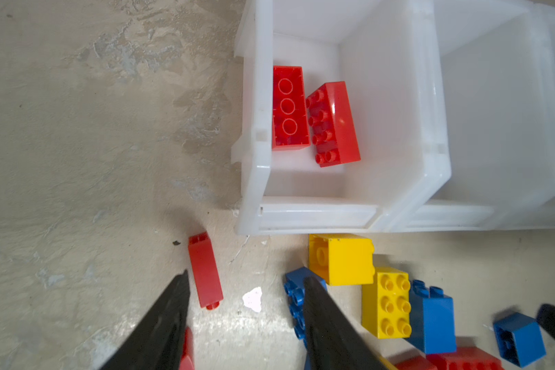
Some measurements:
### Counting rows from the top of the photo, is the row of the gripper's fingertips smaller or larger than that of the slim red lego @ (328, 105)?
larger

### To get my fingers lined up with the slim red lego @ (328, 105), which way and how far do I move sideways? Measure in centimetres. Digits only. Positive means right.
+6.8

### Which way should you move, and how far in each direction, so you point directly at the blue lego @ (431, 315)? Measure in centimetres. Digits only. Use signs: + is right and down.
+15.1, +10.4

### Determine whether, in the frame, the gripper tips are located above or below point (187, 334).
above

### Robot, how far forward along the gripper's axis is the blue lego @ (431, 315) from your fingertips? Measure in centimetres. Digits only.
5.1

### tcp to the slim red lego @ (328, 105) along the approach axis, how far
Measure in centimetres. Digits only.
12.5

